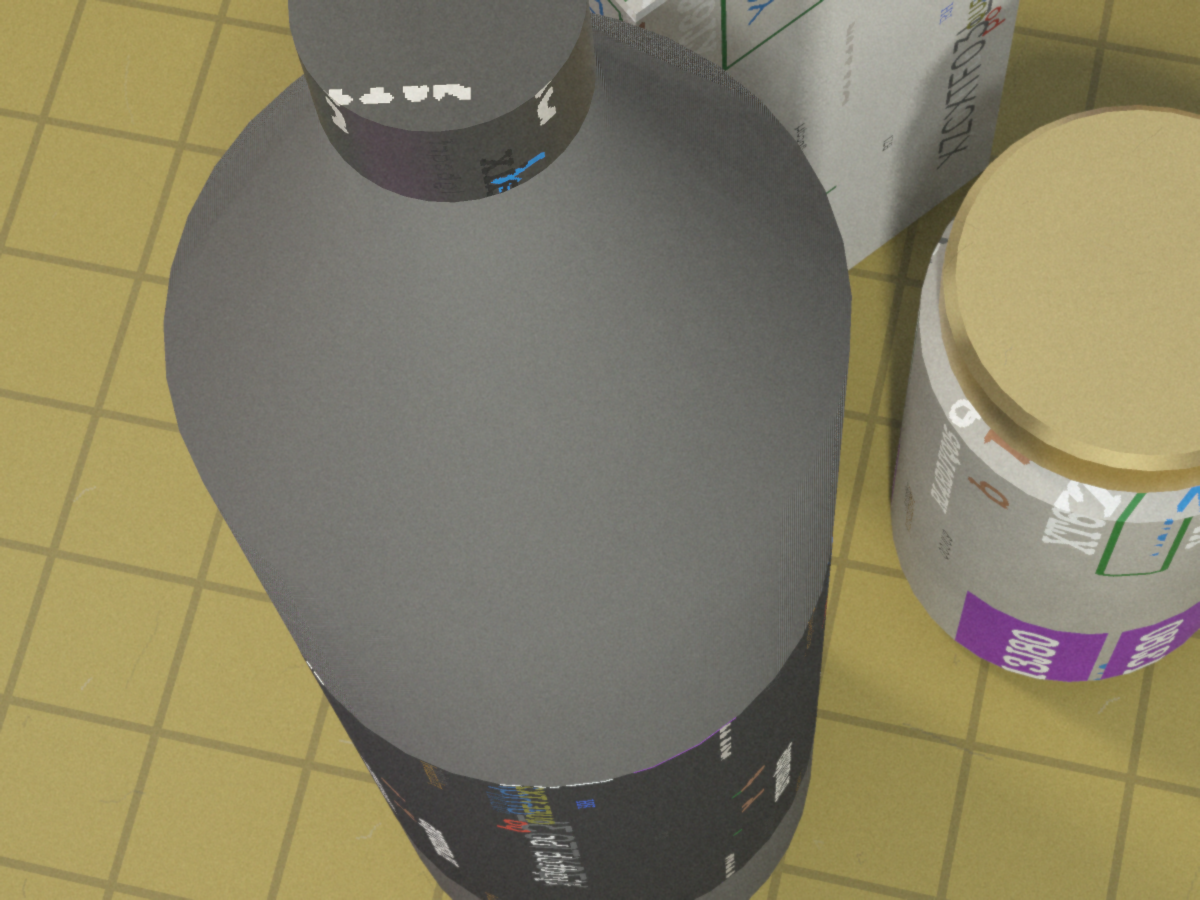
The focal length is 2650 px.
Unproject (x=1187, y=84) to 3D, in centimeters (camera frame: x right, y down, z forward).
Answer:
(13.4, -8.3, 60.1)

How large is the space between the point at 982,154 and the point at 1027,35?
0.039 m

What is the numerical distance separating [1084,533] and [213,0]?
0.875ft

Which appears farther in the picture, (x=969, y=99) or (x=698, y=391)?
(x=969, y=99)

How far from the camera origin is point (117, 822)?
21.85 inches

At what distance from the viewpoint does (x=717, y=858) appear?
480mm

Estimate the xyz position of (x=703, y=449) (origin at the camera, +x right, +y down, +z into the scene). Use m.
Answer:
(0.012, 0.000, 0.313)

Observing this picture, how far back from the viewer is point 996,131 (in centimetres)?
60.0

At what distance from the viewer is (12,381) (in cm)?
59.1

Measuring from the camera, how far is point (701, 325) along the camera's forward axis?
0.305 meters

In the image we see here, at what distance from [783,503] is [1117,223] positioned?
148 millimetres

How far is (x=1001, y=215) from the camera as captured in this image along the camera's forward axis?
45.2cm

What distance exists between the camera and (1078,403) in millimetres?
439

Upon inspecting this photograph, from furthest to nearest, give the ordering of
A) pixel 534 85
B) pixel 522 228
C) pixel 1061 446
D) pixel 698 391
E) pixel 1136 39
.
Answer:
pixel 1136 39, pixel 1061 446, pixel 698 391, pixel 522 228, pixel 534 85

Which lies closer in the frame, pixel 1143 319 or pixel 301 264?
pixel 301 264

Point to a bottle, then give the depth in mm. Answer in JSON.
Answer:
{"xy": [531, 433], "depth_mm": 300}

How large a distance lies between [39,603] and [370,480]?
0.282 m

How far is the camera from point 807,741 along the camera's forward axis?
0.486 metres
